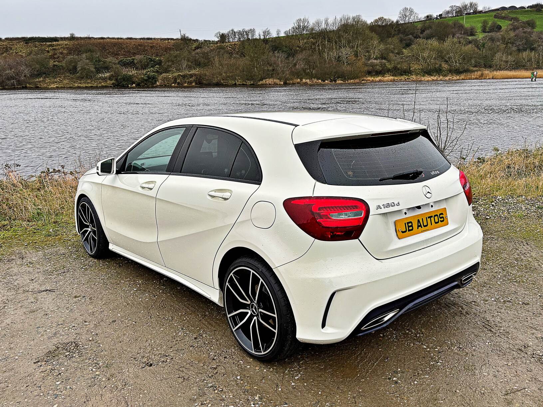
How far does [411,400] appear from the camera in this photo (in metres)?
2.71

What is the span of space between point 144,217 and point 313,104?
2894 cm

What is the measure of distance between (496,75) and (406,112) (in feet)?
179

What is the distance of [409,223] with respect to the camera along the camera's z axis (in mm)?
2862

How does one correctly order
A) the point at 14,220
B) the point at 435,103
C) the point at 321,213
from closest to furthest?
the point at 321,213 < the point at 14,220 < the point at 435,103

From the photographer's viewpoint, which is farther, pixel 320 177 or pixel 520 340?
pixel 520 340

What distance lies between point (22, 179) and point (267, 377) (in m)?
9.29

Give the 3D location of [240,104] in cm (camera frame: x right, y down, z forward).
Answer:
(-228, -720, 3438)

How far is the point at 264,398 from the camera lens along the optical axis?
9.19 ft

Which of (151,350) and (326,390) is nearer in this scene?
(326,390)

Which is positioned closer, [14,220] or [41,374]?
[41,374]

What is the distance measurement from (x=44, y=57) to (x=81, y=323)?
82.3 meters

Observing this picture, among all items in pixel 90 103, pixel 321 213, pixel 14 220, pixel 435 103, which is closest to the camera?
pixel 321 213

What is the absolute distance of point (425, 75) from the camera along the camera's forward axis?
71788 mm

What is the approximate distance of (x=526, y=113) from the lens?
2557 centimetres

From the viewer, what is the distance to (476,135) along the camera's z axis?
18.3m

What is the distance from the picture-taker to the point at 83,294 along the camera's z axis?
4.43 metres

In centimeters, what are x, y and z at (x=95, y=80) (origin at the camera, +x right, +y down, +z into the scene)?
(-2662, -1866, 7215)

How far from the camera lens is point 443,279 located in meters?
3.02

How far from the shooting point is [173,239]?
3752mm

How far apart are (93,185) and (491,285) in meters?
4.15

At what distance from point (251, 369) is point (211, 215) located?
1081mm

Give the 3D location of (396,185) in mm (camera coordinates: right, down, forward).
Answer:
(766, -112, 2828)
